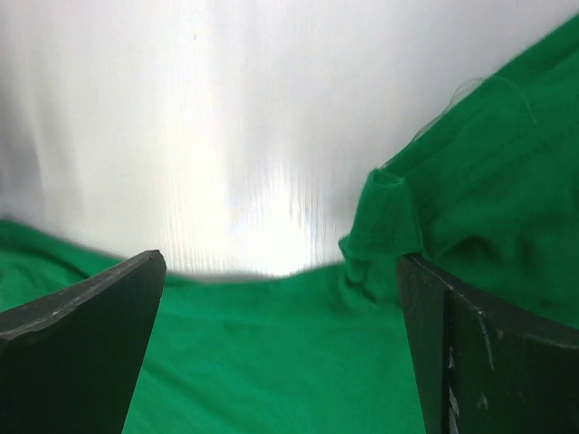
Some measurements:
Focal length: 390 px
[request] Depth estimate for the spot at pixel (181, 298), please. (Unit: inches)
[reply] 9.5 inches.
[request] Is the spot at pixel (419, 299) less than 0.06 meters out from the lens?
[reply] No.
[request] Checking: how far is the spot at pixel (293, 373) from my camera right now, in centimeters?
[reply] 20.3 centimeters.
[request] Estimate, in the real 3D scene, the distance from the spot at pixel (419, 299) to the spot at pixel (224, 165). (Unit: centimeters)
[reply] 12.8 centimeters.
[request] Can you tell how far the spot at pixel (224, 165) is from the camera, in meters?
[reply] 0.208 meters.
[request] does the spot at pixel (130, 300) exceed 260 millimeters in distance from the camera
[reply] No.
